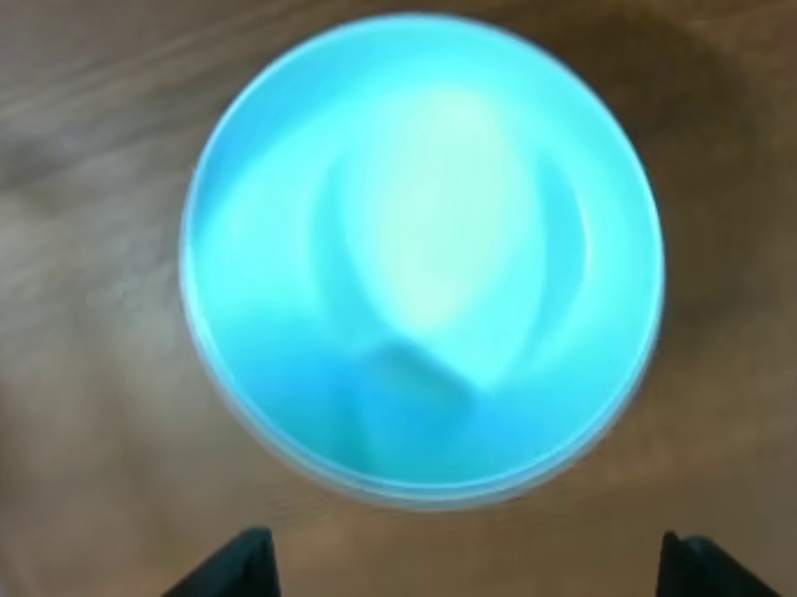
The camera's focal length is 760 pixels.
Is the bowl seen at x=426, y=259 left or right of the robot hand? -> For the bowl seen at x=426, y=259, it's left.
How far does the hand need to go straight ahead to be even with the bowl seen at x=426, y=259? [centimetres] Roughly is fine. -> About 15 cm, forward only.
